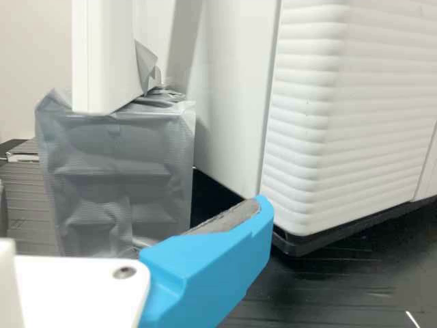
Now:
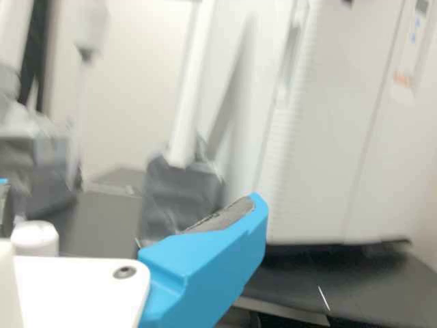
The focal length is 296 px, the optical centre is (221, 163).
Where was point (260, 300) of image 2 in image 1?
out of view
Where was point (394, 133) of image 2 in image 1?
out of view
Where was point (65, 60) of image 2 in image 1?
out of view
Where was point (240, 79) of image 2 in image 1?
out of view
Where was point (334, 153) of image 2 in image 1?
[420, 45]
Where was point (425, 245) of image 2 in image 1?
out of view
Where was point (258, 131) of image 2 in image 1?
[257, 20]
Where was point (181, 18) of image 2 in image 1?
out of view
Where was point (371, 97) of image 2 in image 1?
out of view
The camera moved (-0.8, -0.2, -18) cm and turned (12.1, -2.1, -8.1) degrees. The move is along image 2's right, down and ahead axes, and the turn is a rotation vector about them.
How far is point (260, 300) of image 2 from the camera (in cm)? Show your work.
Same point in image 1: out of view, so can't triangulate
Depth ≈ 30.4 cm
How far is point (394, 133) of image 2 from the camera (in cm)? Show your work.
Same point in image 1: out of view, so can't triangulate
Depth ≈ 39.7 cm
